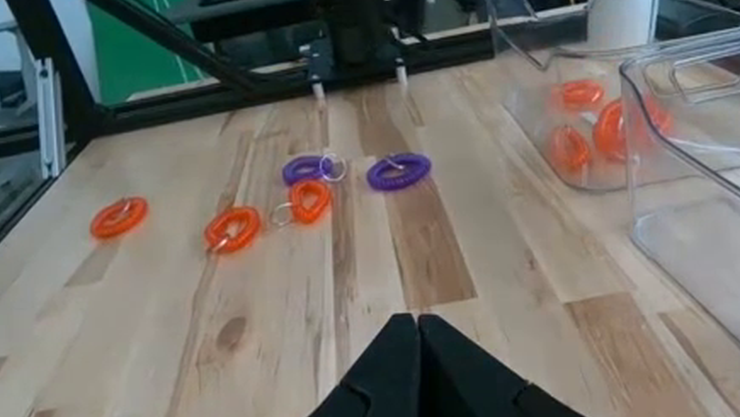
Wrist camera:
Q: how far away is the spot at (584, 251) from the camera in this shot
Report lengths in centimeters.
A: 35.5 centimeters
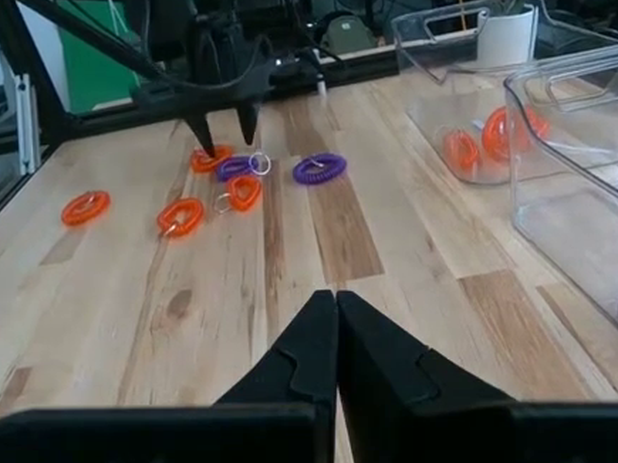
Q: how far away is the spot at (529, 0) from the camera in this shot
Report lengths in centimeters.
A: 61.2 centimeters
